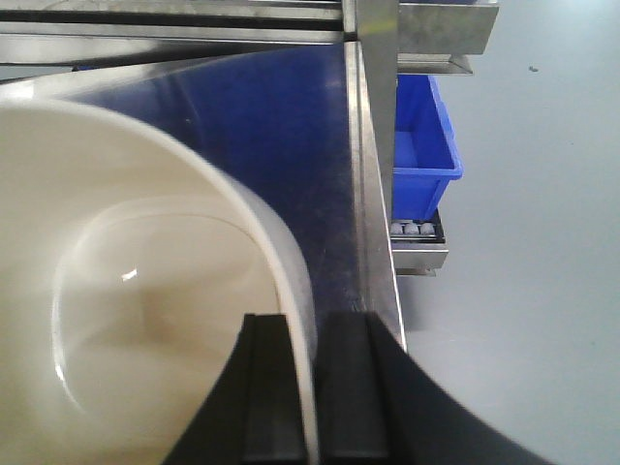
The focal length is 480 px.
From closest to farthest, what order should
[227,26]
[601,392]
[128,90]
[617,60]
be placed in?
[128,90]
[227,26]
[601,392]
[617,60]

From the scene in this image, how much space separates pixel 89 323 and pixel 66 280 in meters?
0.02

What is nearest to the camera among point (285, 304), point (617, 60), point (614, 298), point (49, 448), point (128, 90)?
point (285, 304)

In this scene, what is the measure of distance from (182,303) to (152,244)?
0.03 meters

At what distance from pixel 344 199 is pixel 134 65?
0.33m

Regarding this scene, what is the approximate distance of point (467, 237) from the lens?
4.152 feet

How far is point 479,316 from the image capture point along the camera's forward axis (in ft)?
3.66

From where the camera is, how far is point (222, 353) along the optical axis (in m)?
0.18

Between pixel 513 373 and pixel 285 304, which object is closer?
pixel 285 304

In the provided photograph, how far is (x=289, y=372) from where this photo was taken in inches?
3.50

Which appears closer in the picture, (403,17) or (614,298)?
(403,17)

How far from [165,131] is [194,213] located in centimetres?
33.9

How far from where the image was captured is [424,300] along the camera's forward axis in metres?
1.14

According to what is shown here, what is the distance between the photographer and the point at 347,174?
0.43 metres

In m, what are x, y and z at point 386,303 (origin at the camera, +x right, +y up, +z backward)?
(0.055, -0.063, -0.344)

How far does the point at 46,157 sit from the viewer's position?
0.14m

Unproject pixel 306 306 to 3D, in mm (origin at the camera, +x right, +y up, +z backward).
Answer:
(-1, -21, -113)

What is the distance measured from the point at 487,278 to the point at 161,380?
1124mm

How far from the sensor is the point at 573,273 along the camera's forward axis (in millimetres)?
1178

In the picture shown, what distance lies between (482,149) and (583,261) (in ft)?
1.74

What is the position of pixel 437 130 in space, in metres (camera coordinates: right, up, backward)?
(0.307, 0.208, -1.156)

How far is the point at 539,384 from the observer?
3.326 ft
